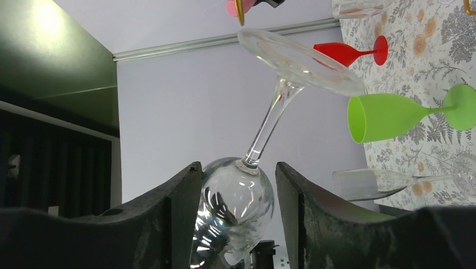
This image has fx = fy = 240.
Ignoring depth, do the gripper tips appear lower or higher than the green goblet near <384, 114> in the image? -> lower
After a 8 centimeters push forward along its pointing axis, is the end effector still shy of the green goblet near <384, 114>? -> yes
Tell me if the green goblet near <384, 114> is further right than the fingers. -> yes
